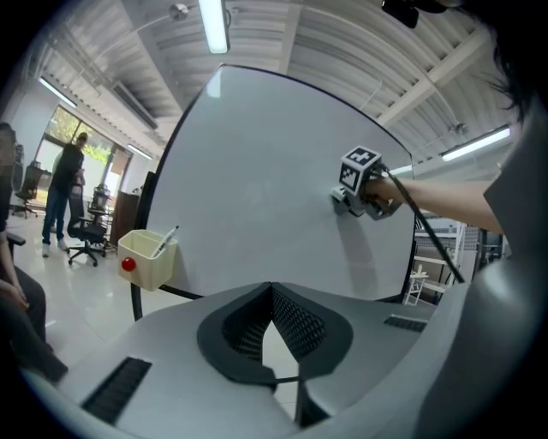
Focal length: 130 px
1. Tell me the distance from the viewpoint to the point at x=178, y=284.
Approximately 28.8 cm.
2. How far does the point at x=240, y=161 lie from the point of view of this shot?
Roughly 33.3 cm.
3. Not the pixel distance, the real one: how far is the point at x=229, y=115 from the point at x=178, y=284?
About 52.2 cm apart.
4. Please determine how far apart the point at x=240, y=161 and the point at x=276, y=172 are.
Roughly 10.7 cm in a straight line.
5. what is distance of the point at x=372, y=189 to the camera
Around 24.0 cm.
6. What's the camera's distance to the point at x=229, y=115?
Its depth is about 32.9 cm.
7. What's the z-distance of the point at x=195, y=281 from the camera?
The depth is 29.8 cm.
